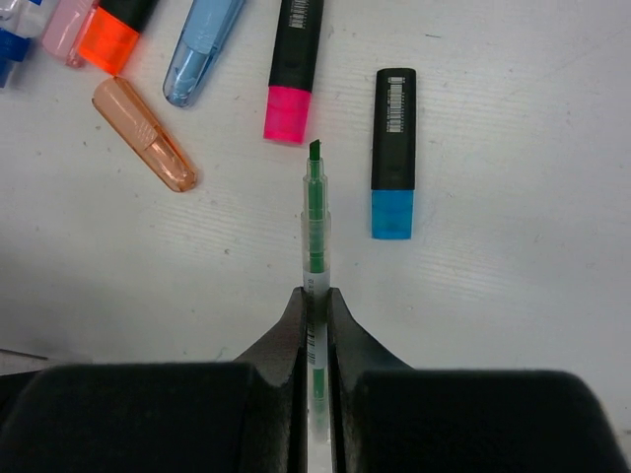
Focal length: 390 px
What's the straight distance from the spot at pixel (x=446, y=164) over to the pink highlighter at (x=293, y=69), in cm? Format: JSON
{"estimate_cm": 11.2}
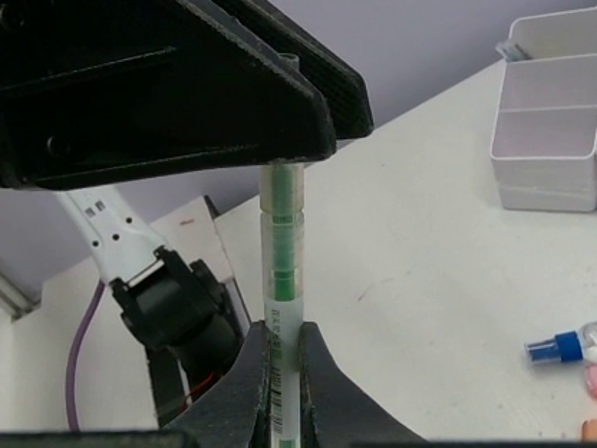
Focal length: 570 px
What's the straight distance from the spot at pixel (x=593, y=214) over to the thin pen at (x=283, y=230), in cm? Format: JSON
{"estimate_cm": 51.2}
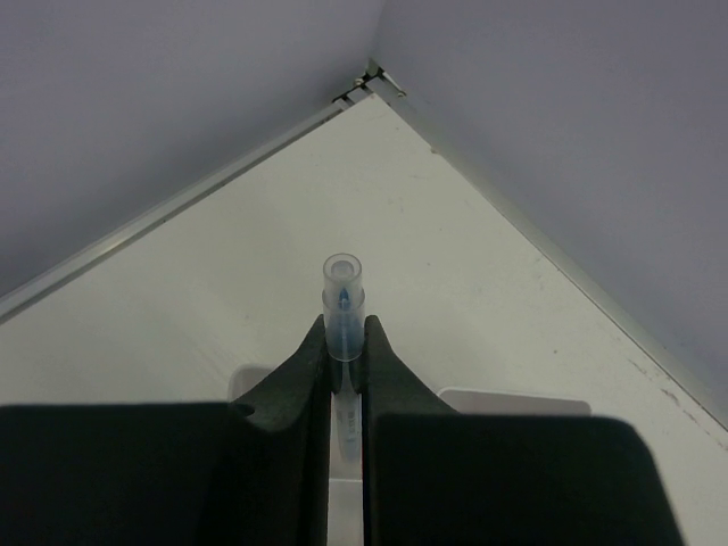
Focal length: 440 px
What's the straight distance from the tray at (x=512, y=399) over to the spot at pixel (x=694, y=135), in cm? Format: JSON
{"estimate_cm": 25.4}
